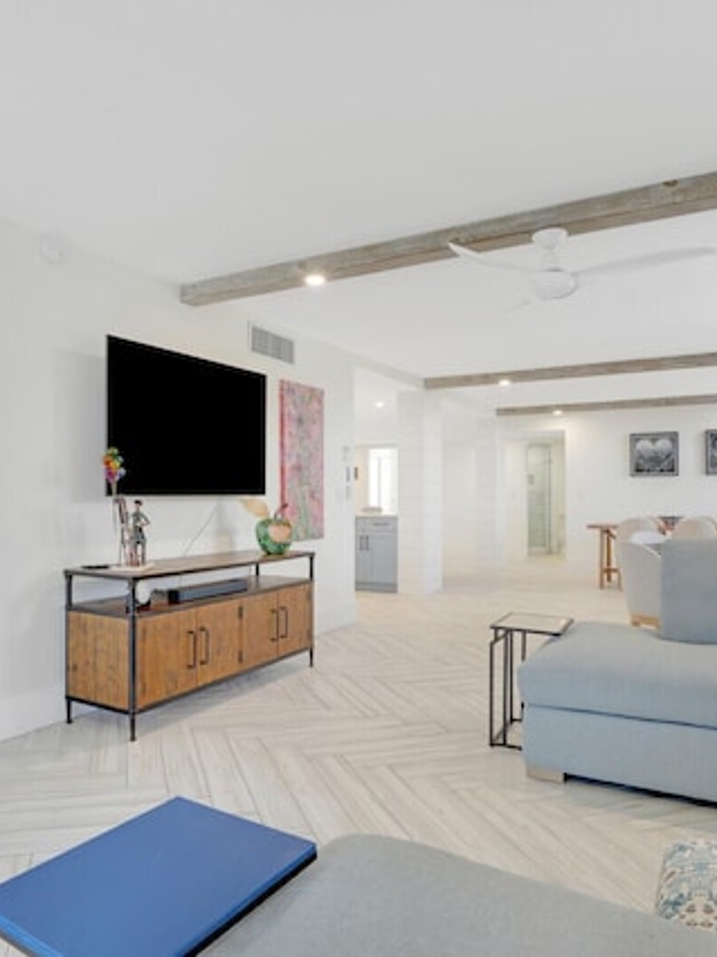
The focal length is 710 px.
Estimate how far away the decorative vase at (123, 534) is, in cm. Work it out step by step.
Endpoints: (121, 496), (126, 565)
Actual span ≈ 37.3 cm
Span in pixels = √((126 − 121)² + (565 − 496)²) = 69 px
Distance from the camera = focal length × actual span ÷ span in pixels = 710 × 37.3 ÷ 69 = 383.8 cm
